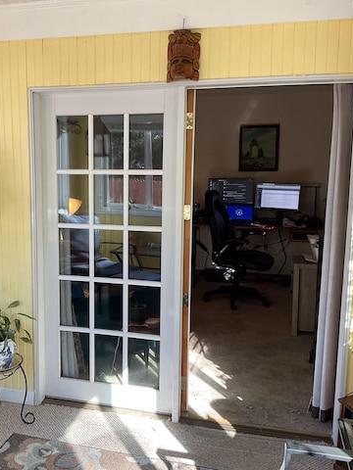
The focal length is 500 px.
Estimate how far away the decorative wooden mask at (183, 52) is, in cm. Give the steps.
Endpoints: (184, 28), (182, 80)
Physical span ≈ 26.4 cm
Apparent span = √((184 - 182)² + (80 - 28)²) = 52 px
Depth = focal length × physical span / apparent span = 500 × 26.4 / 52 = 253.8 cm
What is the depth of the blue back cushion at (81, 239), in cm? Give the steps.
Endpoints: (79, 215), (79, 261)
Physical span ≈ 28.8 cm
Apparent span = 261 - 215 = 46 px
Depth = focal length × physical span / apparent span = 500 × 28.8 / 46 = 313.0 cm
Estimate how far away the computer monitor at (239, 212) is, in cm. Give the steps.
Endpoints: (225, 208), (253, 208)
Physical span ≈ 33.4 cm
Apparent span = 253 - 225 = 28 px
Depth = focal length × physical span / apparent span = 500 × 33.4 / 28 = 596.4 cm
